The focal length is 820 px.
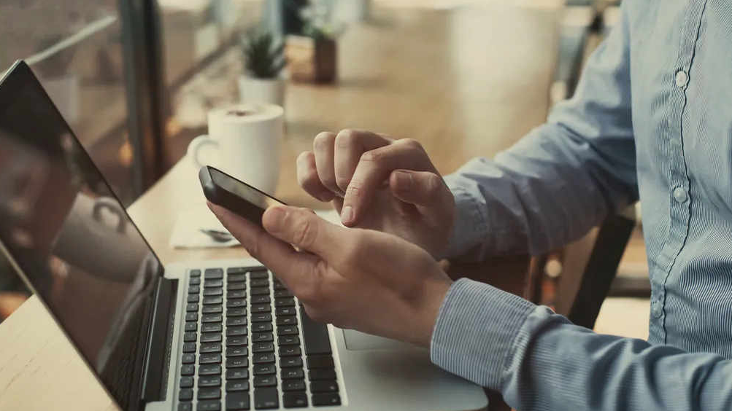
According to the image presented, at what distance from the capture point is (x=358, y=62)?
6.49 feet

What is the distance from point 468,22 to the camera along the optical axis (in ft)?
8.25

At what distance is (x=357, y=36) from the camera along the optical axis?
2.27 metres

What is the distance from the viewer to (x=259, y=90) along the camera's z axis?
145 centimetres

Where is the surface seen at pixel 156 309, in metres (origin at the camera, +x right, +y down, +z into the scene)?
(-0.19, 0.09, 0.73)

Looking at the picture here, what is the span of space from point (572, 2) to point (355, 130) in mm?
2977

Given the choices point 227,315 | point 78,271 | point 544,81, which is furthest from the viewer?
point 544,81

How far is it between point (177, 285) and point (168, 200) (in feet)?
1.05

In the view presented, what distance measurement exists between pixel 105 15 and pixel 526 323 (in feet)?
3.96

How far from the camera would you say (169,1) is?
1.72 metres

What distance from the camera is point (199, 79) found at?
1980 mm

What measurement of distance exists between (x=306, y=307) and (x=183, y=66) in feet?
4.45

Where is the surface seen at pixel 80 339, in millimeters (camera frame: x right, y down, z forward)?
(-189, 89, 537)

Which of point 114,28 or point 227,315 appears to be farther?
point 114,28

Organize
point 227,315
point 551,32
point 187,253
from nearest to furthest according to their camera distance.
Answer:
point 227,315 < point 187,253 < point 551,32

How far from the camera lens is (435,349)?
611mm

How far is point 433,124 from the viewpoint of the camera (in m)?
1.49

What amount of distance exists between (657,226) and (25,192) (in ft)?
2.00

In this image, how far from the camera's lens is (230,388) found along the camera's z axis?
61cm

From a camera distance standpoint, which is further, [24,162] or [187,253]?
[187,253]

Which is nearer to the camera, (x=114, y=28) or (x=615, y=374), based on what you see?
(x=615, y=374)

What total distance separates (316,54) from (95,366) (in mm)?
1294

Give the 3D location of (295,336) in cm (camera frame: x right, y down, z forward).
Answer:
(-6, 11, 68)
